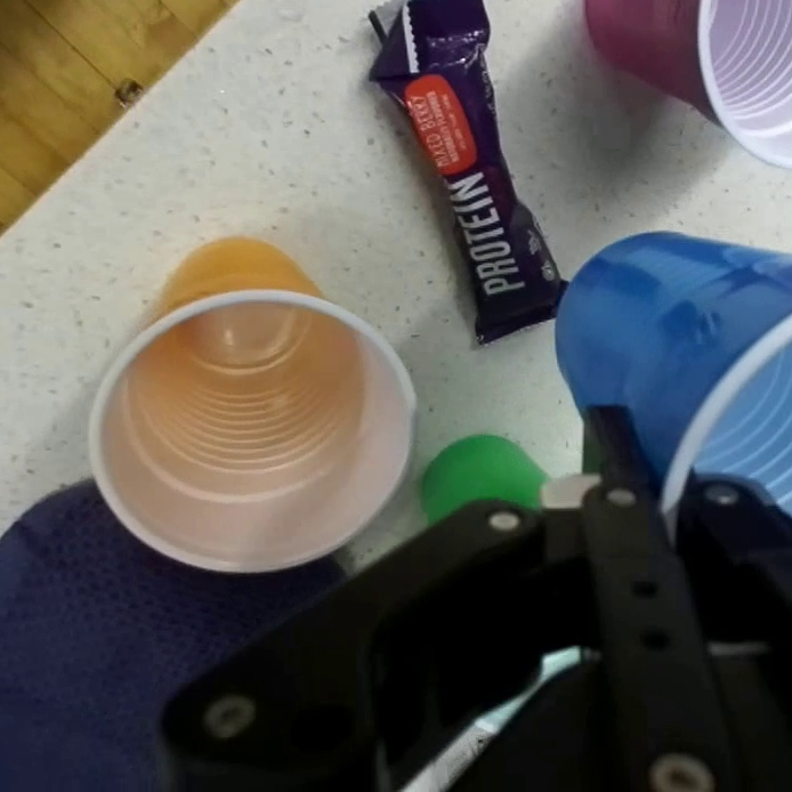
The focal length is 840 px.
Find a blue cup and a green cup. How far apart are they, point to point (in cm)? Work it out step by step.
Blue cup: pixel (648, 313), depth ≈ 17.2 cm
Green cup: pixel (479, 471), depth ≈ 36.7 cm
Gap in the image plane ≈ 6.3 cm
Depth gap = 36.7 − 17.2 = 19.5 cm
Total distance = √(gap in the image plane² + depth gap²) = √(6.3² + 19.5²) = 20.5 cm
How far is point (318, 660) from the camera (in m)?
0.09
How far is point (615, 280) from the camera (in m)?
0.20
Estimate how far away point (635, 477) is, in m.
0.14
